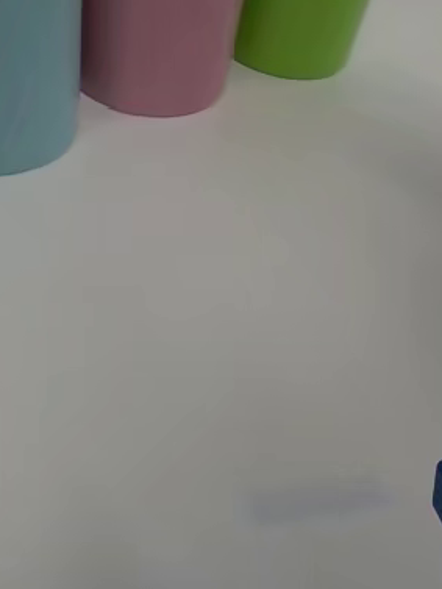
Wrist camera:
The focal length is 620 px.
| depth separation the surface at <394, 335> to the surface at <441, 188> | 0.13 m |
| the surface at <64, 428> vs the surface at <85, 566> nearer | The surface at <85, 566> |
| the surface at <55, 122> range from camera | 0.46 m |
| estimated depth of the surface at <24, 485> | 0.30 m |
